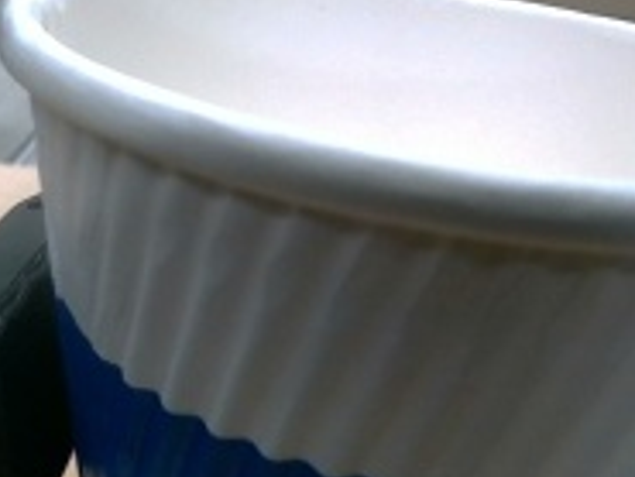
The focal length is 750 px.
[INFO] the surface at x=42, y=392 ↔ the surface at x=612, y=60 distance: 83 millimetres.
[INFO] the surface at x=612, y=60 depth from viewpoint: 101 millimetres.
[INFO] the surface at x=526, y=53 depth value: 112 millimetres.
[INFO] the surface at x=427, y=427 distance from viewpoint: 53 millimetres.
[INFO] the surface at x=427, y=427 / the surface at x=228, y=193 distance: 21 millimetres.
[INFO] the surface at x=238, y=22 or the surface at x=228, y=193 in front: The surface at x=228, y=193.
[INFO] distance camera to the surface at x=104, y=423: 65 millimetres.
